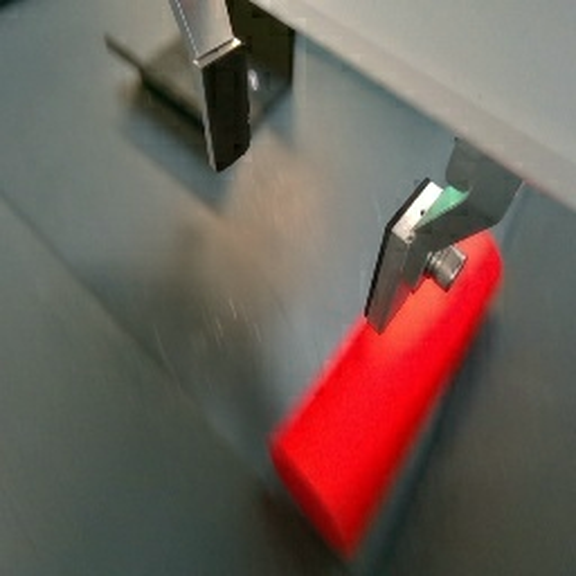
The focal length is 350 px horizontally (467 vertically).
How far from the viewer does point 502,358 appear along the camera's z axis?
19.6cm

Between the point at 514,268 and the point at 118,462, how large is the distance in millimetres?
250

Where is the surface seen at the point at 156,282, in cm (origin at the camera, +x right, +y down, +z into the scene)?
(-8.4, -0.3, 23.6)

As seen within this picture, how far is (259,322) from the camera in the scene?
0.746 ft

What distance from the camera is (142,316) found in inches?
8.88

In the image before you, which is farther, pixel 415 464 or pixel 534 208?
pixel 534 208

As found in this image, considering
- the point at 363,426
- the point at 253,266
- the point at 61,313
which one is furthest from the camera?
the point at 253,266

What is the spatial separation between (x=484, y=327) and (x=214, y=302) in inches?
6.78

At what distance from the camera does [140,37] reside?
35.1 cm

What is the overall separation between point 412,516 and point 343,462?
0.063 m

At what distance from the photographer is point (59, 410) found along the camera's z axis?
0.150 metres

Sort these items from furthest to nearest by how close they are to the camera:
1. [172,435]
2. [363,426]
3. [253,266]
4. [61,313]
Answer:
[253,266] → [61,313] → [172,435] → [363,426]

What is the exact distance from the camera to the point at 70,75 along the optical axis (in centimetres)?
32.2

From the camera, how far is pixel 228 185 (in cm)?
27.5

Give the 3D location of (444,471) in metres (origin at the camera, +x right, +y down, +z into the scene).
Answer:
(0.083, 0.070, 0.177)

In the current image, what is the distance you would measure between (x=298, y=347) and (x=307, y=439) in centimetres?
8.0

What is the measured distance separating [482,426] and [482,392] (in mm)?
17

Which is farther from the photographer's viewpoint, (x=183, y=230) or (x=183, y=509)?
(x=183, y=230)

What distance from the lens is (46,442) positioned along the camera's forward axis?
137mm

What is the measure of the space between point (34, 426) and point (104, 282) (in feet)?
0.351

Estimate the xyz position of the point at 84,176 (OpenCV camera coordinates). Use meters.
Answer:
(-0.154, -0.065, 0.272)

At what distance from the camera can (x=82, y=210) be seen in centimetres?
25.9

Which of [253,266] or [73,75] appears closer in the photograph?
[253,266]
